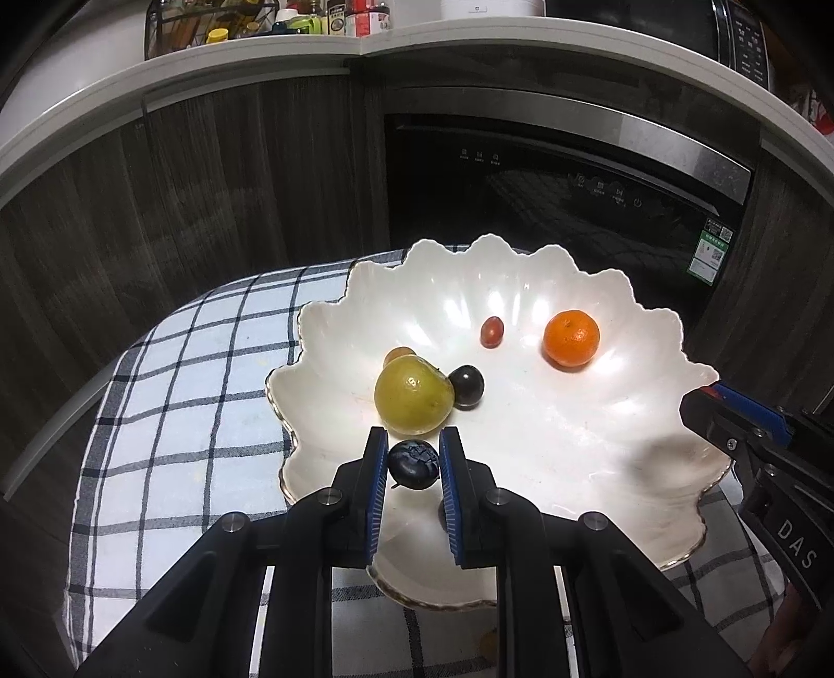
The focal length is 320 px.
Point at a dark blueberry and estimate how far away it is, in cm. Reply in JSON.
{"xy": [412, 460], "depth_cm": 11.0}
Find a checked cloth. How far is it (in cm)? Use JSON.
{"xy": [189, 443], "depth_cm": 19.7}
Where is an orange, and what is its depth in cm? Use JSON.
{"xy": [572, 333], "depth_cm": 22.1}
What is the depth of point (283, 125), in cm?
38.1
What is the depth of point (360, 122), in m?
0.486
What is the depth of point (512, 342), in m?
0.263
